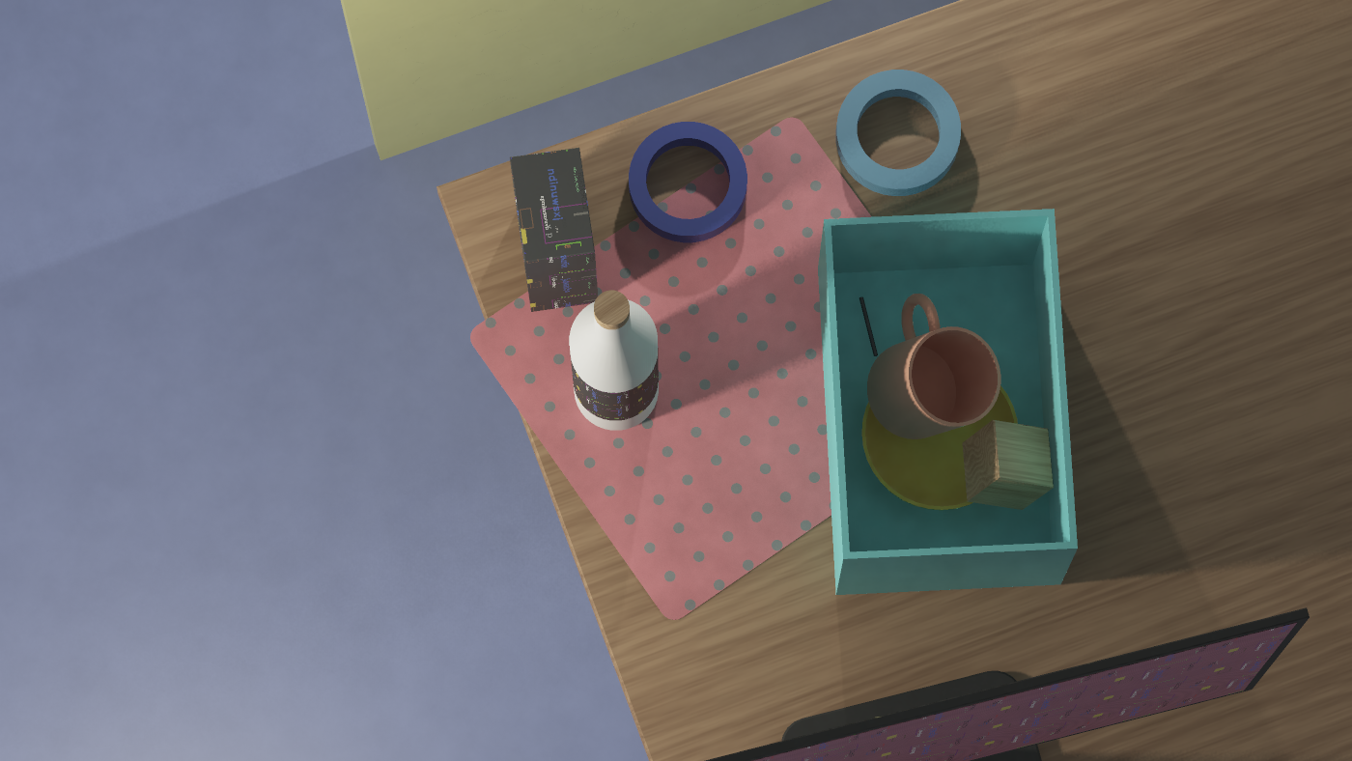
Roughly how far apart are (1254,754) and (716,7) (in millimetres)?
1258

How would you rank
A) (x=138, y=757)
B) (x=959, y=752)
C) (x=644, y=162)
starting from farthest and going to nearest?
(x=138, y=757) → (x=644, y=162) → (x=959, y=752)

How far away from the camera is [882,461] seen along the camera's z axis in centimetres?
393.1

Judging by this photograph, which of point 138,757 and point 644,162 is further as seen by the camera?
point 138,757

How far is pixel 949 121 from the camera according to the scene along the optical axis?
399.9 centimetres

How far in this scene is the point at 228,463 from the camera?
481.2cm

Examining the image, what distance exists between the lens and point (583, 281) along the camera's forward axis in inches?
153.65

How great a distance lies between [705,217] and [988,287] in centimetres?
26.3

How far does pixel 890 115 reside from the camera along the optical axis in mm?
4025

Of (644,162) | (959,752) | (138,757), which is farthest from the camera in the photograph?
(138,757)

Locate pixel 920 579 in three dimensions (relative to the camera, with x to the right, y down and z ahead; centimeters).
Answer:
(21.5, 17.5, 387.0)

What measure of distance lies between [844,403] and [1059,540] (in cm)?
24.4

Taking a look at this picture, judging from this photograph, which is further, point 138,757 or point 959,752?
point 138,757

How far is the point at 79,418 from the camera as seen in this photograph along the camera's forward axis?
4.82 meters

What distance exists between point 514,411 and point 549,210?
3.361ft

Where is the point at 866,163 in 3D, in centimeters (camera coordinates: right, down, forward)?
(17.2, -19.6, 399.0)

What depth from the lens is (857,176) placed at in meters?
4.00

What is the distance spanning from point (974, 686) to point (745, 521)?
0.25 meters

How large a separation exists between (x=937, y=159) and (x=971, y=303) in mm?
134

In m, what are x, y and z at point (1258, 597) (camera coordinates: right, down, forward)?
(0.518, 0.193, 3.924)

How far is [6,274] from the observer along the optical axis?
4860 mm

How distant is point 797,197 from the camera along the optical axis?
4007 millimetres

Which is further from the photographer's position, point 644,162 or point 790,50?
point 790,50
